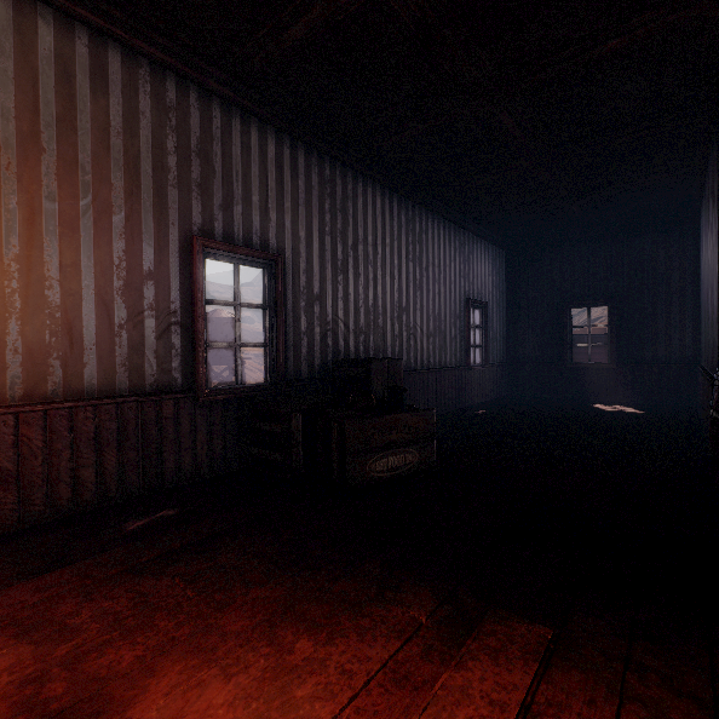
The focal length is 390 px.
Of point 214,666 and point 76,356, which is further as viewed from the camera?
point 76,356

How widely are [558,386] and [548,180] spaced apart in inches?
196

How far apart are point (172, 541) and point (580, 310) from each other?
85054mm

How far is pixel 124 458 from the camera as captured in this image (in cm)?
321

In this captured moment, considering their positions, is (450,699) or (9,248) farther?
(9,248)

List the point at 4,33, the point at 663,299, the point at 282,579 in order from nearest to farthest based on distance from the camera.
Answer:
the point at 282,579
the point at 4,33
the point at 663,299

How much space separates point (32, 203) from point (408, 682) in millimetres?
3653

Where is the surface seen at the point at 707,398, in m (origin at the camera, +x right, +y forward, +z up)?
(4.16, 4.57, -0.46)

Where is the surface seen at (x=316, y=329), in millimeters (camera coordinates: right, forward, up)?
(-538, 4907, 382)

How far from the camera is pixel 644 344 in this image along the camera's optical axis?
324 inches

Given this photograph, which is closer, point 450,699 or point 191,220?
point 450,699

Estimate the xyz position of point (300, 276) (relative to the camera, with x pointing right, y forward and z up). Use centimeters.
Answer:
(-71, 470, 101)

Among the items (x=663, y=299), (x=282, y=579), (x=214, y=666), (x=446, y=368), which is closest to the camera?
(x=214, y=666)

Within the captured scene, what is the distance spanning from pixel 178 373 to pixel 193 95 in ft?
8.64

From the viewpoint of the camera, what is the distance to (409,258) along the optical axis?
6.56 meters

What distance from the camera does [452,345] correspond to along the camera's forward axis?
7770 mm

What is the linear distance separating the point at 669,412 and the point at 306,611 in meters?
7.96

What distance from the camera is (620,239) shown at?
8.44m

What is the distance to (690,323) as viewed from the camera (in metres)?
7.73

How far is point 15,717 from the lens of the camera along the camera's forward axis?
132 centimetres

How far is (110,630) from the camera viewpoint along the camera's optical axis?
5.64ft

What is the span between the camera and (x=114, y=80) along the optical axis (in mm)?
3167

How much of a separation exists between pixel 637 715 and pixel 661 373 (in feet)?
28.5
